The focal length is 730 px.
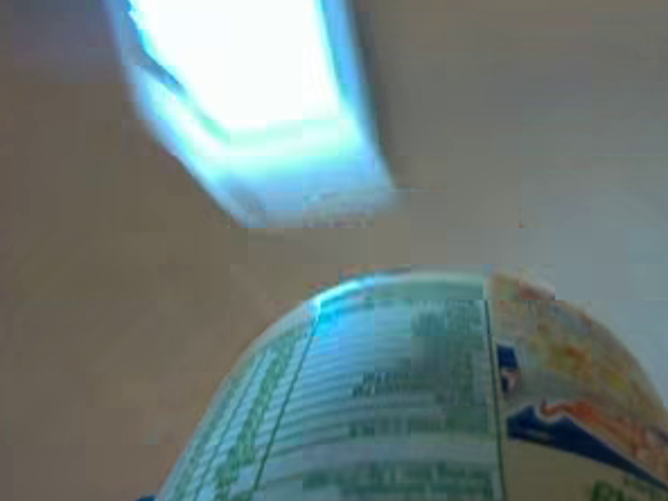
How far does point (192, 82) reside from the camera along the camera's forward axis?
339 millimetres

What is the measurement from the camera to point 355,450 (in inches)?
2.60

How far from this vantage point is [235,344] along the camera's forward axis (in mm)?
376

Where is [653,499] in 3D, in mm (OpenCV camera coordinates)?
(29, 23, 62)

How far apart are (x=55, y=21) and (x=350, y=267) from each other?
239 millimetres

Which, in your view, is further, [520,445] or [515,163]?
[515,163]

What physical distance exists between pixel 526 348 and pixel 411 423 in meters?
0.02

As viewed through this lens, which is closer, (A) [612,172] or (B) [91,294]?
(A) [612,172]

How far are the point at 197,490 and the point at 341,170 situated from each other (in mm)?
312

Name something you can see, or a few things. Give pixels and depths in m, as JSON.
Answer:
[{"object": "cylindrical tub", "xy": [427, 441], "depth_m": 0.065}, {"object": "glowing scanner", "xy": [240, 48], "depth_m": 0.332}]

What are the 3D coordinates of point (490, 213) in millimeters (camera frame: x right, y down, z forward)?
(76, -18, 347)

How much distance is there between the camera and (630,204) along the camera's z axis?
32.6 cm

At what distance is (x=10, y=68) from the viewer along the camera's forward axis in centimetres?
45.9

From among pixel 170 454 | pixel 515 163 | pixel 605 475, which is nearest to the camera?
pixel 605 475

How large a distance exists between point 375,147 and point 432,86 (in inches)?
1.66

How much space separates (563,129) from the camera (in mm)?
344

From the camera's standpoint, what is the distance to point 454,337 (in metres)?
0.08

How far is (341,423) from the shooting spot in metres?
0.07
